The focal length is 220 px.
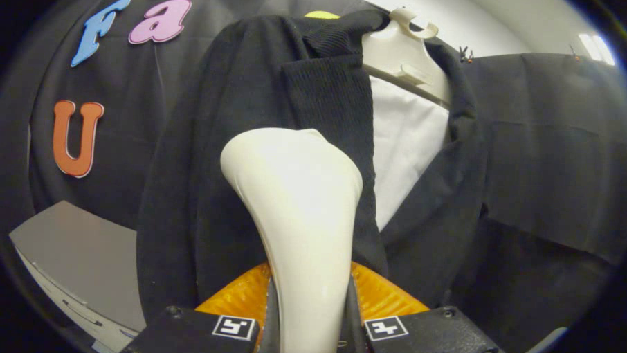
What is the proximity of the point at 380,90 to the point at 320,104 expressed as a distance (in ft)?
0.22

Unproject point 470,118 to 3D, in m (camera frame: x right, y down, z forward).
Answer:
(0.177, -0.075, 0.198)

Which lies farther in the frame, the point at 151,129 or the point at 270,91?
the point at 151,129

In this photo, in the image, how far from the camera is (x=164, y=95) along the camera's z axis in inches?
18.85

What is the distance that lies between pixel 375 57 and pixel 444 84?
3.98 inches

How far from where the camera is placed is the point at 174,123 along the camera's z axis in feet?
0.57

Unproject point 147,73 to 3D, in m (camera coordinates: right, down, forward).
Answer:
(-0.492, -0.343, 0.445)

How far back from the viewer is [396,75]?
7.65 inches

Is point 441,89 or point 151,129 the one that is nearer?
point 441,89

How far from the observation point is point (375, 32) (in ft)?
0.62

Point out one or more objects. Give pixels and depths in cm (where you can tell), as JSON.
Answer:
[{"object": "pale hanger", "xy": [407, 59]}, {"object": "grey table", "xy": [75, 246]}, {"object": "jacket", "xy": [200, 183]}, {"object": "white shirt", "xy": [407, 149], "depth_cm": 19.1}, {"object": "steamer", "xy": [299, 211]}]

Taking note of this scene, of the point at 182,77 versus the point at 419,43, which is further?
the point at 182,77

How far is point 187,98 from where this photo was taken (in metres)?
0.17

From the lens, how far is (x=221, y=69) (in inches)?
6.74

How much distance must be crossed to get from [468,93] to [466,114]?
37mm

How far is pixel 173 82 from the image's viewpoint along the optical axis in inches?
18.80

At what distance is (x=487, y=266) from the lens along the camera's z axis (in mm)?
568
